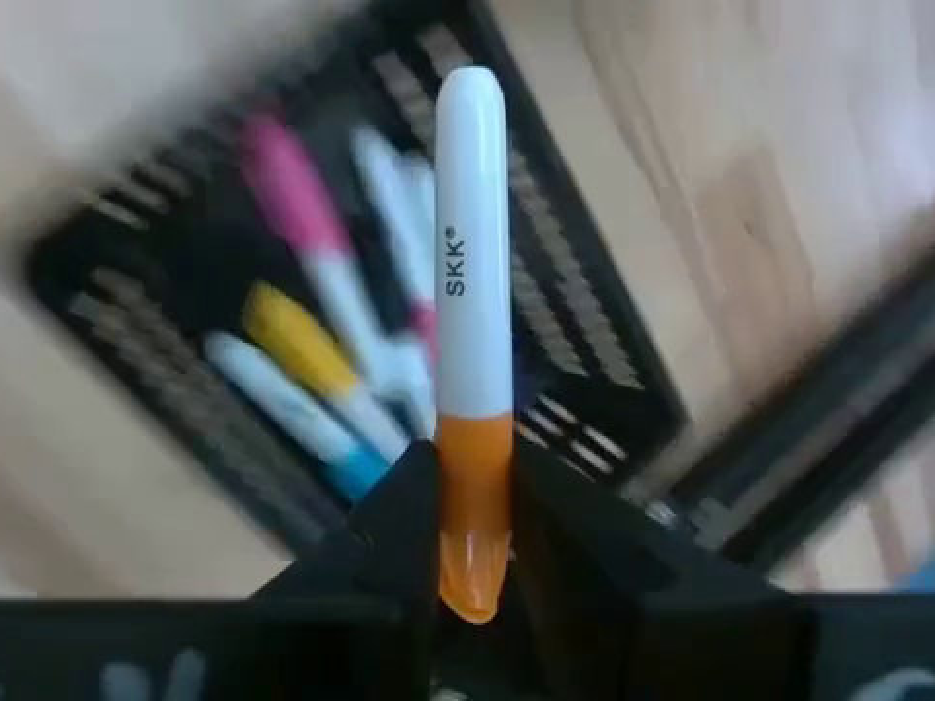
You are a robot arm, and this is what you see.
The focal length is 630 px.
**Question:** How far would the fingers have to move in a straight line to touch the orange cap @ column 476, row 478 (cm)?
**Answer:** 1.5 cm

